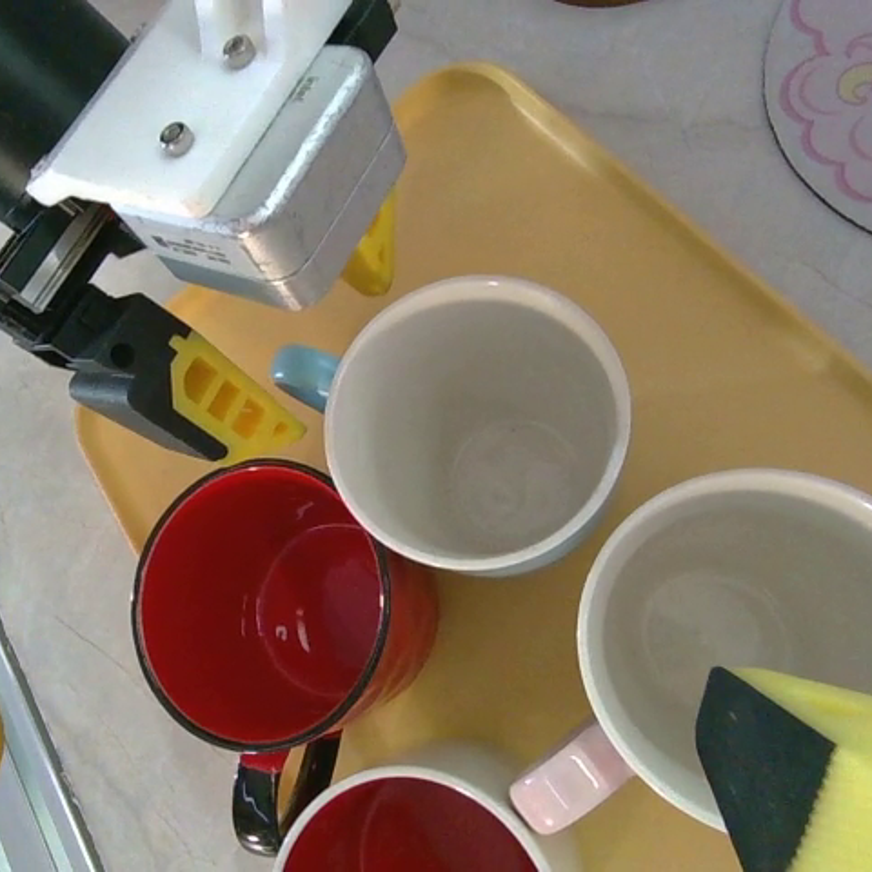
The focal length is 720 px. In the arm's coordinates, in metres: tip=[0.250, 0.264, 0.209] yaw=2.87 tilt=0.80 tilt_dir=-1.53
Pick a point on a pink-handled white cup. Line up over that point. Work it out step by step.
Pink-handled white cup: at (747, 618)
Spot straight below the gripper: (501, 671)
Gap right in the image ≈ 0.084 m
Gap up in the image ≈ 0.017 m
Image right, in the arm's axes = (cos(yaw), sin(yaw)) = (cos(2.87), sin(2.87)) = (-0.963, 0.268)
Image up, in the arm's axes = (-sin(yaw), cos(yaw)) = (-0.268, -0.963)
Move = gap right × image right + gap up × image up = 0.084 × (-0.963, 0.268) + 0.017 × (-0.268, -0.963) = (-0.085, 0.006) m
Target = tip + move = (0.250, 0.264) + (-0.085, 0.006) = (0.165, 0.270) m
Distance to move = √((-0.085)² + 0.006²) = 0.085 m
Lined up before the move (within 0.02 m)? 0.085 ≥ 0.02, so no
